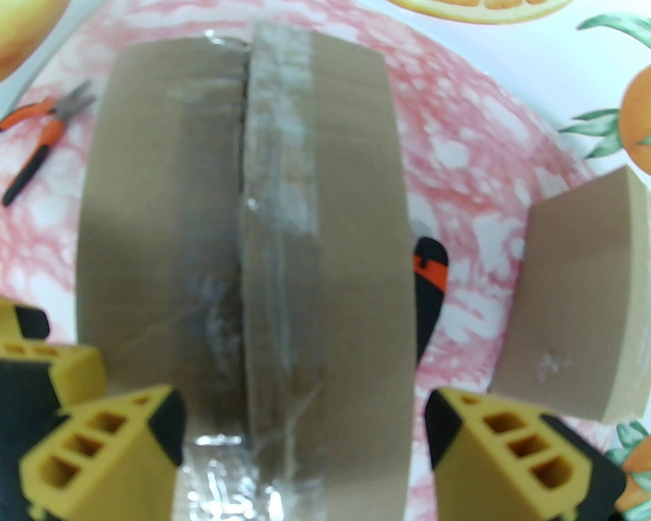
Looking at the point at column 224, row 82 and the point at column 270, row 12, the one further back is the point at column 270, row 12.
Looking at the point at column 158, row 172 and the point at column 462, row 292, the one further back is the point at column 462, row 292.
Looking at the point at column 150, row 135 and the point at column 564, row 92, the one further back is the point at column 564, row 92.
The camera sees the point at column 153, row 184 at a depth of 4.7 inches.
The Euclidean distance from the point at column 462, row 292 to the point at column 150, row 135 measures 11.9 inches.
